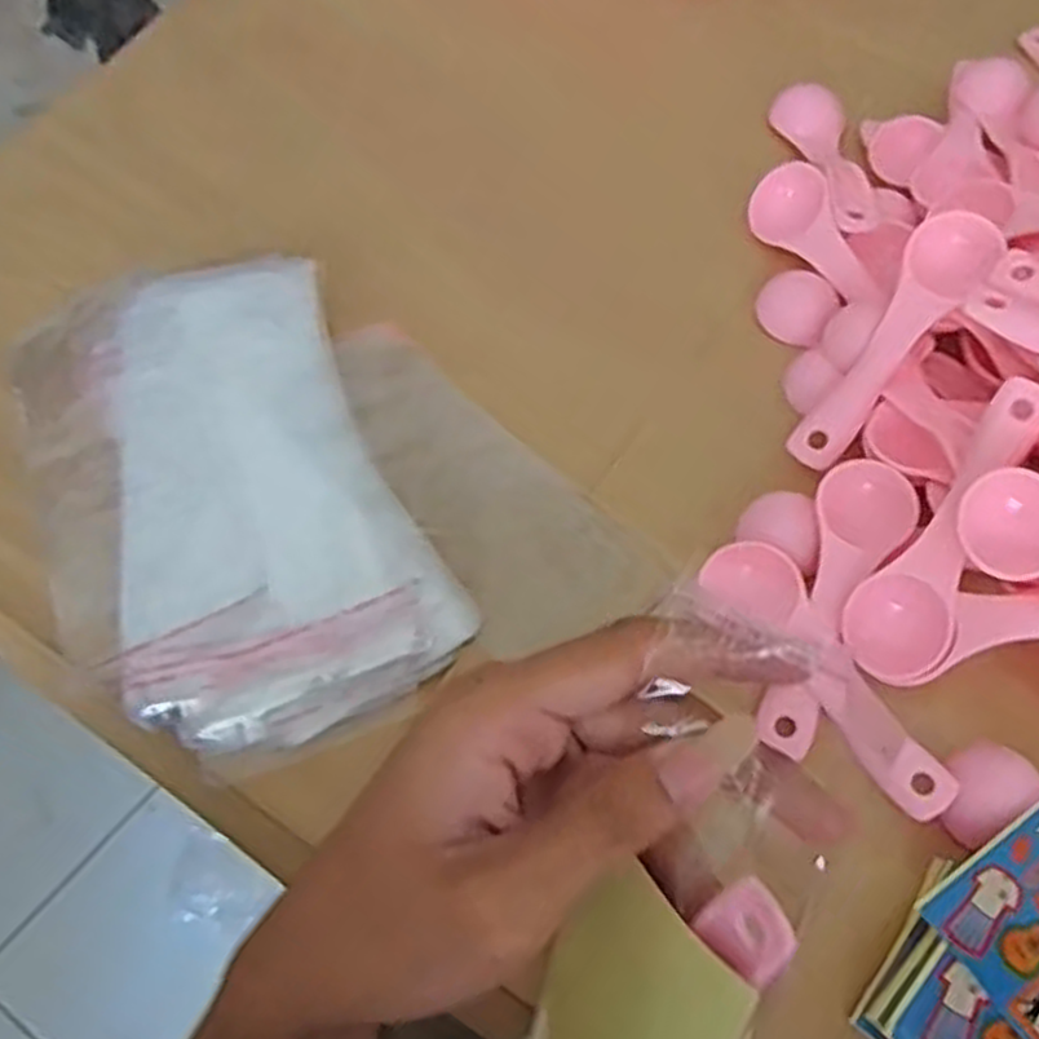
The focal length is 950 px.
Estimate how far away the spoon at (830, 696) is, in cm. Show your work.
Opposite edges: (722, 547), (926, 822)
Physical span across the line of sight: about 11.8 cm
Span in the image = sqrt((926 - 722)^2 + (822 - 547)^2) = 342 px
Distance = focal length * physical span / span in the image = 950 * 11.8 / 342 = 32.8 cm
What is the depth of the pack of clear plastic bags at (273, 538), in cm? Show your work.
Opposite edges: (110, 285), (324, 735)
Physical span across the line of sight: about 18.3 cm
Span in the image = sqrt((324 - 110)^2 + (735 - 285)^2) = 498 px
Distance = focal length * physical span / span in the image = 950 * 18.3 / 498 = 34.9 cm
